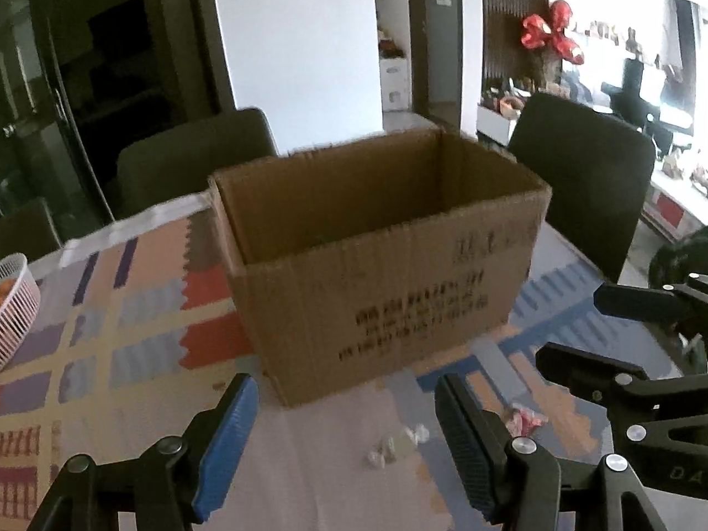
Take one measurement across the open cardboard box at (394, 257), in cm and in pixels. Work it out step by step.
Real size ≈ 20.6 cm
Opposite edges: (363, 138), (422, 360)
Apparent size = √((422 - 363)² + (360 - 138)²) = 230 px
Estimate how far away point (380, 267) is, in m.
0.195
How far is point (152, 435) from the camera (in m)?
0.256
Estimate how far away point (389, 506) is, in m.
0.209
